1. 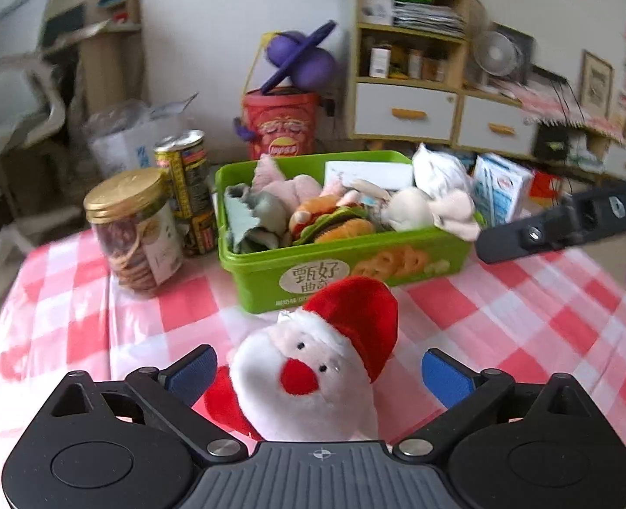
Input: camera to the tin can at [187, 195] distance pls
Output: 0.304 m
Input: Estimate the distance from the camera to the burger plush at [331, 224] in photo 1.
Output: 0.279 m
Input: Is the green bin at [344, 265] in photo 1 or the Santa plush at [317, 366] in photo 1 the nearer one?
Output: the Santa plush
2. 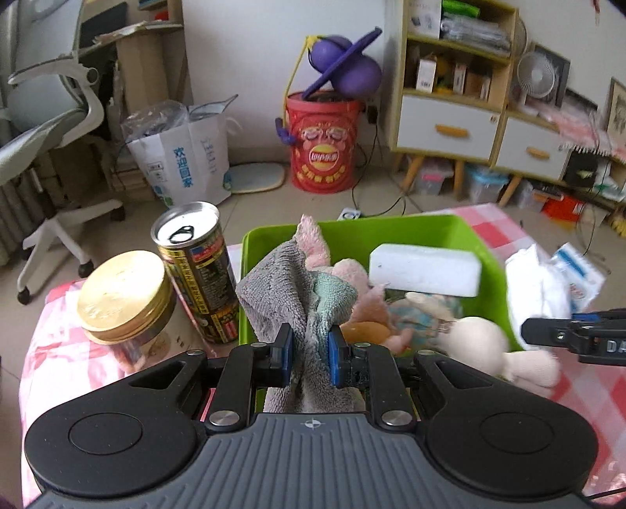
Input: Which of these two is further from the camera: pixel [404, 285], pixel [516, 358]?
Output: pixel [404, 285]
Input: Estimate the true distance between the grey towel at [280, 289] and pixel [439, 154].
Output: 0.941 m
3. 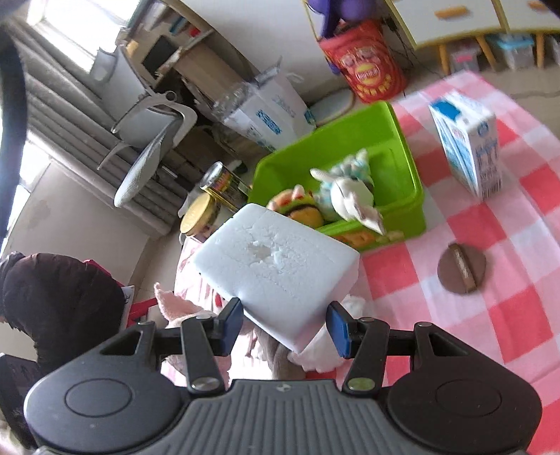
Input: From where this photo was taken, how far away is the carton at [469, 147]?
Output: 0.185 m
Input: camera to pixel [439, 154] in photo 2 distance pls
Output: 0.882 m
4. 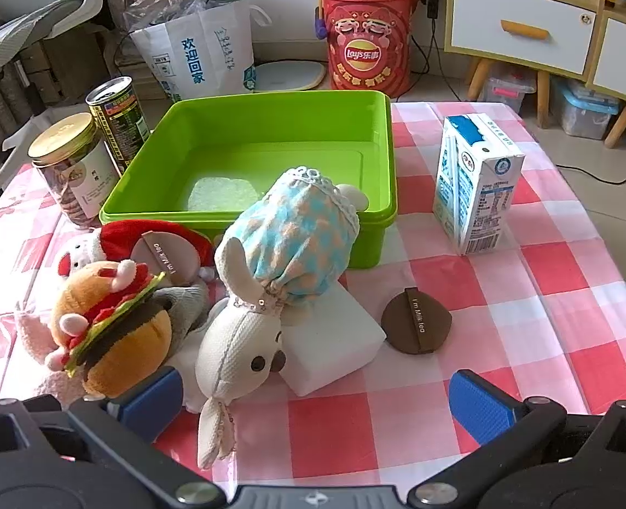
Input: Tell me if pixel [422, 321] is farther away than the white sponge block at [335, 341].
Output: yes
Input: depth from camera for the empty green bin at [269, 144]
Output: 0.470 m
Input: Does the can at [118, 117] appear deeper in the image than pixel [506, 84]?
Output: no
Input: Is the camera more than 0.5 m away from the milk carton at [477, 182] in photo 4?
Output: no
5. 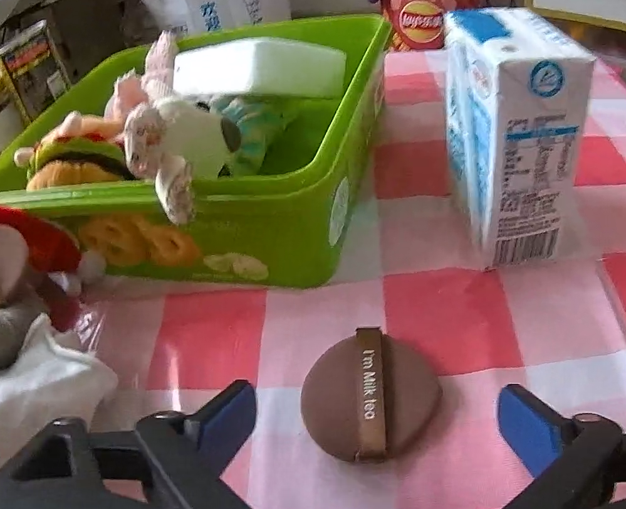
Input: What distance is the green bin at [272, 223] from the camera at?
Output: 0.190 m
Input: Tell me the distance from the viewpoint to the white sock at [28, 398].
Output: 0.153 m
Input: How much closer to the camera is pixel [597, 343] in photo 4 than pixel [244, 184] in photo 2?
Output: 0.814 m
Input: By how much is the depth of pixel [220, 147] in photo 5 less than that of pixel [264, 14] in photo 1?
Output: 0.782 m
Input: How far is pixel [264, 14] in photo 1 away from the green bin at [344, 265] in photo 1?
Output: 1.192 m
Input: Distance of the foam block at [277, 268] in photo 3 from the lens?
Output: 0.141 m
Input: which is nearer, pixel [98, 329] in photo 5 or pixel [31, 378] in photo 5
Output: pixel [31, 378] in photo 5
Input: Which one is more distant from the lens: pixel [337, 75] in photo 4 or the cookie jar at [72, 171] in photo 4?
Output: pixel [337, 75] in photo 4
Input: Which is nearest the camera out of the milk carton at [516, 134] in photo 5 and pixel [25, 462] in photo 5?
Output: pixel [25, 462] in photo 5
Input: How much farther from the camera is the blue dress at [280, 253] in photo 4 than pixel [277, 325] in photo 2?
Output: 0.065 m
